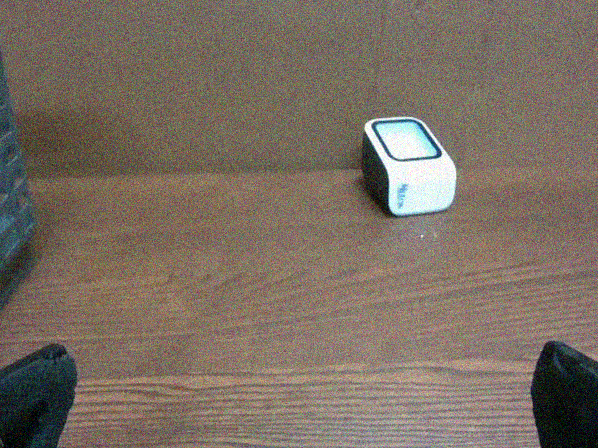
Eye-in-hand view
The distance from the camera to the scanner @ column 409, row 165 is 478 mm.
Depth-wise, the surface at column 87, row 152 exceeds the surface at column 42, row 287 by 225 mm.
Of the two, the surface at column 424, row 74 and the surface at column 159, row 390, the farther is the surface at column 424, row 74.
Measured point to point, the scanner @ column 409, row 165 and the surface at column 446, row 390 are 270 mm apart.
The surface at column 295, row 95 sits 572 mm from the camera.
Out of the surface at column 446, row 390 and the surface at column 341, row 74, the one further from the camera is the surface at column 341, row 74.
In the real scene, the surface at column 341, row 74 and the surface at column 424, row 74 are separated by 115 mm, point to point.
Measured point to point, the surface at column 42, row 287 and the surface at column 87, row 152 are 291 mm apart.
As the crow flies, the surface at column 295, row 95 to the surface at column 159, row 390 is 428 mm.
